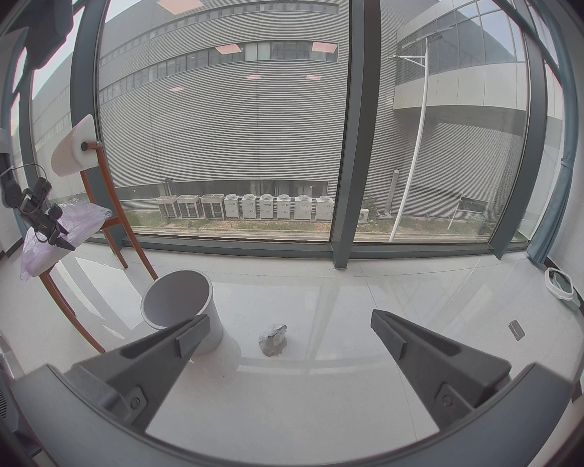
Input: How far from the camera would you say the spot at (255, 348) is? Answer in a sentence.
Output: Seen from the camera, the spot at (255, 348) lies at a depth of 21.5 inches.
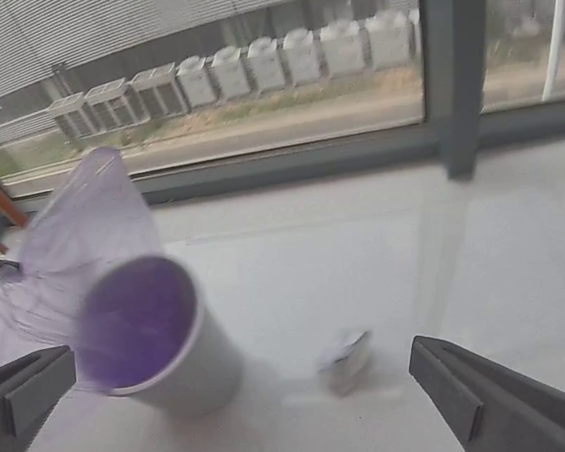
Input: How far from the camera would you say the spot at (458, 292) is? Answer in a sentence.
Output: Seen from the camera, the spot at (458, 292) lies at a depth of 25.6 inches.
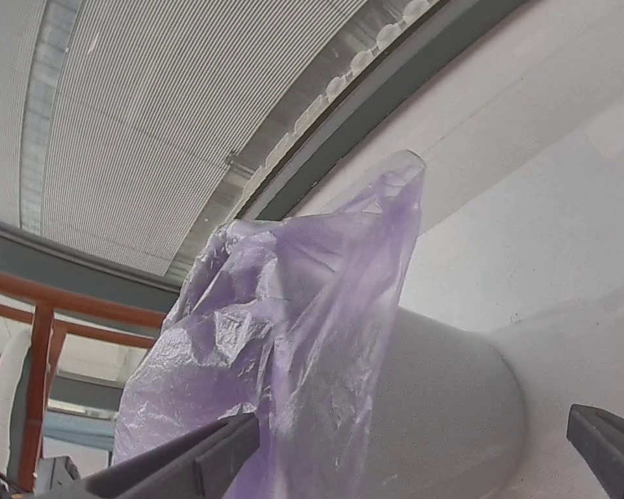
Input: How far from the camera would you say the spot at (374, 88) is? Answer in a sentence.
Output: Seen from the camera, the spot at (374, 88) lies at a depth of 20.8 inches.
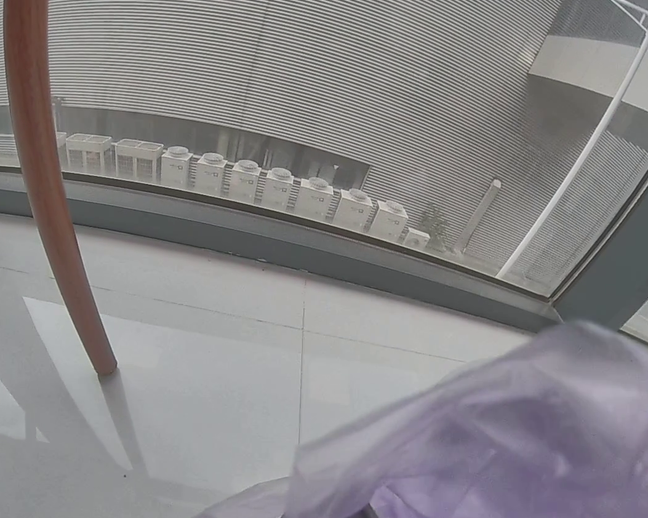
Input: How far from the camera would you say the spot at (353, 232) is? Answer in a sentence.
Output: Seen from the camera, the spot at (353, 232) lies at a depth of 24.7 inches.
